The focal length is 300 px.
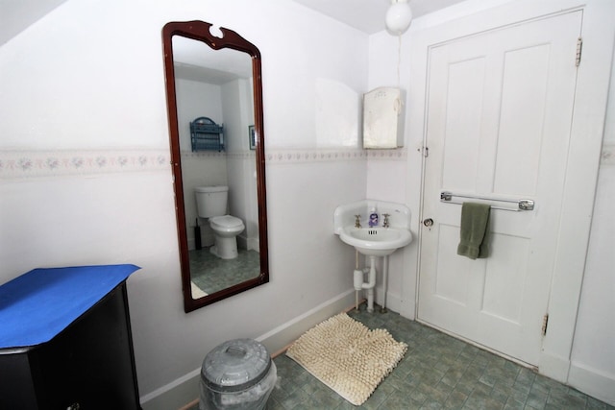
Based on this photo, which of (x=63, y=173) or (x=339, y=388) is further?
(x=339, y=388)

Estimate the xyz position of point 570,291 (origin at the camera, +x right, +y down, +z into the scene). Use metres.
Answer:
(1.44, 0.47, 1.62)

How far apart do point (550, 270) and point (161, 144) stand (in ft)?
7.16

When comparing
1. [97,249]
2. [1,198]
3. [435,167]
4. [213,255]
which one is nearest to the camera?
[1,198]

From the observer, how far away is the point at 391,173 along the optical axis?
2.33m

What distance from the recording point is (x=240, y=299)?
5.74 ft

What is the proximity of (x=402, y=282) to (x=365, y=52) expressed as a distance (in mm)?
1852

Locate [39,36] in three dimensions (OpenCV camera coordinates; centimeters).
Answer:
(-93, -59, 103)

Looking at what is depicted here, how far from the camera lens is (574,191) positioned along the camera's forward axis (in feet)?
5.09

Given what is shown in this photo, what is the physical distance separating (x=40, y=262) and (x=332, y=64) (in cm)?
194

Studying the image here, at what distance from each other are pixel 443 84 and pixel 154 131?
1777 millimetres

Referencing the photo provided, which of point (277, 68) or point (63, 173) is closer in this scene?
point (63, 173)

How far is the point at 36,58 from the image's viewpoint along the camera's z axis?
1027 millimetres

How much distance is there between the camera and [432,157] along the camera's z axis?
207cm

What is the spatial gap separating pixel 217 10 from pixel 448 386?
237 centimetres

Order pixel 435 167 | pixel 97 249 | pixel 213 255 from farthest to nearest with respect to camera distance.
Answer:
pixel 435 167
pixel 213 255
pixel 97 249

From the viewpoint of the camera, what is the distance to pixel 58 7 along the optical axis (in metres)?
1.05

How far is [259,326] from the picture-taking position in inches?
74.0

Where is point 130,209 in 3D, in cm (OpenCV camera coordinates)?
(-77, 2, 128)

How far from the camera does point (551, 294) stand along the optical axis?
1.69 metres

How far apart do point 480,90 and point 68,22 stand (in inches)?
81.9

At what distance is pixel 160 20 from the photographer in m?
1.29

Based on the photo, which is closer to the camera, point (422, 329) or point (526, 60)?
point (526, 60)
